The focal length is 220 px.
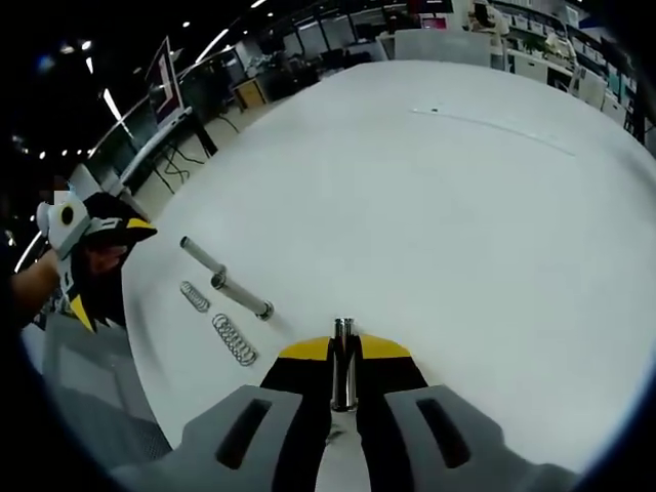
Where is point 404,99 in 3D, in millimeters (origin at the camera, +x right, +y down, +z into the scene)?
(136, -287, 351)

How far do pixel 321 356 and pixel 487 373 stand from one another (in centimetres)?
10.6

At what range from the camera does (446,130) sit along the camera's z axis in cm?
25.0

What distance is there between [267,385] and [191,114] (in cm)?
63.9

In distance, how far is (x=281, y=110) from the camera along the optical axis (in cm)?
53.7

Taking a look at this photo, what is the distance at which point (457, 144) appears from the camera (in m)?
0.23

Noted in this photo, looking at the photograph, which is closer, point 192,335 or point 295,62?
point 192,335

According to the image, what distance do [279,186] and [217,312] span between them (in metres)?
0.17

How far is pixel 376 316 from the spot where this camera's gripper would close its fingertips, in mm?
31

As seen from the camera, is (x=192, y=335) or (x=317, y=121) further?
(x=317, y=121)

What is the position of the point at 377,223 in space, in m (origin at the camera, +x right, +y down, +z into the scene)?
(0.036, -0.017, 0.187)

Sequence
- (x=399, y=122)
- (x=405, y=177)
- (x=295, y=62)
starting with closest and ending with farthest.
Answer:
(x=405, y=177)
(x=399, y=122)
(x=295, y=62)

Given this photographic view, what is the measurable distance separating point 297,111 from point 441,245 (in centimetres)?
49.8

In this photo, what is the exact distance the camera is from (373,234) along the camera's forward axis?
182mm

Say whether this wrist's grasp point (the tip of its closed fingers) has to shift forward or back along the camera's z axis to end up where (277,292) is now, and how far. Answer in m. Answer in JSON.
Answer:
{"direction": "forward", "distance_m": 0.050}

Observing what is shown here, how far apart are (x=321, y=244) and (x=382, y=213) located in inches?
2.43

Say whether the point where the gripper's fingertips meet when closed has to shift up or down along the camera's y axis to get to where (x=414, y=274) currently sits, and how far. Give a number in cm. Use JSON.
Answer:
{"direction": "up", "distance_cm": 3.9}

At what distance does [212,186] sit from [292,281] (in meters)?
0.30

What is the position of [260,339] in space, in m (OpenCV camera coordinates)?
(-0.059, 0.076, 0.153)

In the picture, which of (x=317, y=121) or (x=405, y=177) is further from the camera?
(x=317, y=121)

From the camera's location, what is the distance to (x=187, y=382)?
0.14 m

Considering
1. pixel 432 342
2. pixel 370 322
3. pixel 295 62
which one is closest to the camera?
pixel 432 342

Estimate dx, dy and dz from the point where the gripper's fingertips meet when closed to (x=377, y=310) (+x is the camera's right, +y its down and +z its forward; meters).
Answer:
(0.025, -0.016, 0.018)

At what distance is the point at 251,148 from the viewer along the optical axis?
0.41 m

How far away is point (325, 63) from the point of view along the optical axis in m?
3.57

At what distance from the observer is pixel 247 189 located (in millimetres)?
297

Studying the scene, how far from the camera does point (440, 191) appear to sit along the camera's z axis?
188mm
